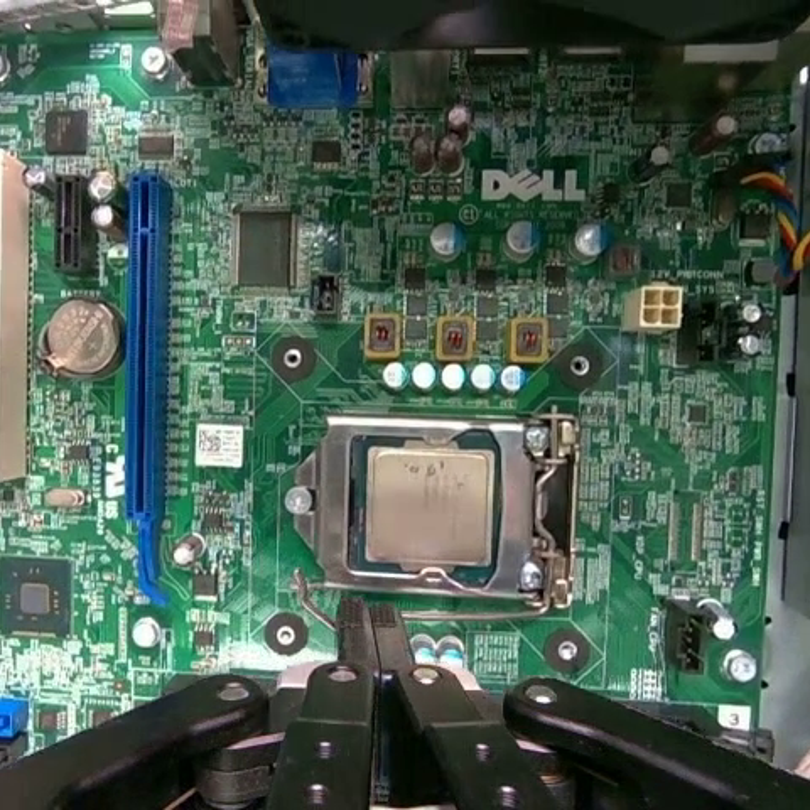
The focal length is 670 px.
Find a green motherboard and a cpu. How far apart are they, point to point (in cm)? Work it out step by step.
Green motherboard: pixel (306, 321), depth ≈ 18.1 cm
Cpu: pixel (429, 502), depth ≈ 17.4 cm
Offset in the image plane ≈ 5.8 cm
Depth offset = 18.1 − 17.4 = 0.7 cm
Straight-line distance = √(offset in the image plane² + depth offset²) = √(5.8² + 0.7²) = 5.8 cm
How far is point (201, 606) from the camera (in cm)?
18.6
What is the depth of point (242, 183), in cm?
18.1
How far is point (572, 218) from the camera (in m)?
0.174
